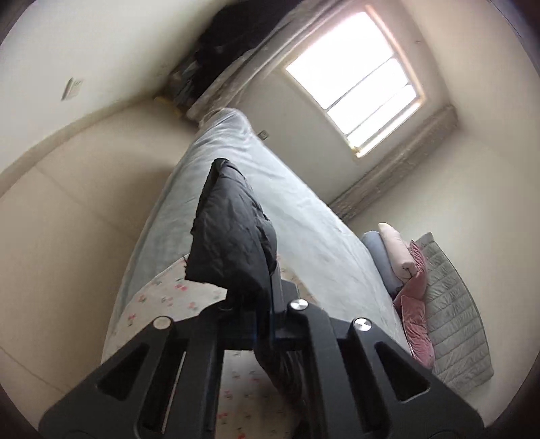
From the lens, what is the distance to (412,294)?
1239 millimetres

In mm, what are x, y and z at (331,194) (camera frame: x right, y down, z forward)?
(864, -244, 2508)

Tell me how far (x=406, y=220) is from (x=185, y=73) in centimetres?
272.6

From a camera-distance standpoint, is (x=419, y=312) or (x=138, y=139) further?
(x=419, y=312)

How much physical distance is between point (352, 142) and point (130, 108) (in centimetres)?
233.0

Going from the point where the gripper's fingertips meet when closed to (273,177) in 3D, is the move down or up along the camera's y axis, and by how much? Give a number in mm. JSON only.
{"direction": "up", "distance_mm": 175}

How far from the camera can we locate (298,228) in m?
0.668

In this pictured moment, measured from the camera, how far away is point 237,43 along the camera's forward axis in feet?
3.912

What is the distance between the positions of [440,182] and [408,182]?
479mm

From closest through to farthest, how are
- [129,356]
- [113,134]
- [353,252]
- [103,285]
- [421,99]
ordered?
[129,356], [103,285], [113,134], [353,252], [421,99]

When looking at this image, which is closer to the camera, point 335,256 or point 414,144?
point 335,256

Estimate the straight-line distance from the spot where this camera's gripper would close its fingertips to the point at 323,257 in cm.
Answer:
59.5

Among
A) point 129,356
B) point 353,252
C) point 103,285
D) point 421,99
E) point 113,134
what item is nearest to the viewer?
point 129,356

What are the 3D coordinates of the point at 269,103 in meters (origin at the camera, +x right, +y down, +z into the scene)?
(0.059, -1.056, 1.791)

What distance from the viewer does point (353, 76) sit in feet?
5.843

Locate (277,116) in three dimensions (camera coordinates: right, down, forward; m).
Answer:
(0.139, -0.953, 1.880)

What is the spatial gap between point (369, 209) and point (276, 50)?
2212 millimetres

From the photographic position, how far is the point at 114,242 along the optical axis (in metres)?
0.539

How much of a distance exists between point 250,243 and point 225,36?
1.734 m

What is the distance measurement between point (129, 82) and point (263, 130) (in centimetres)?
136.9

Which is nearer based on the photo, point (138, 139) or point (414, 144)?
point (138, 139)

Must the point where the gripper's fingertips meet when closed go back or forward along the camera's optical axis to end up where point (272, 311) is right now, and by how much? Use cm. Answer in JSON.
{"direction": "back", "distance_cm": 5.3}

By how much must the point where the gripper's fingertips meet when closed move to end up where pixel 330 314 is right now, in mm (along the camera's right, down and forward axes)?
(179, 230, 352)

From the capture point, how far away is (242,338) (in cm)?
6.6

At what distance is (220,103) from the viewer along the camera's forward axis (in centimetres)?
145.7

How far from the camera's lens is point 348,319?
0.537m

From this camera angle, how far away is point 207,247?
0.263 ft
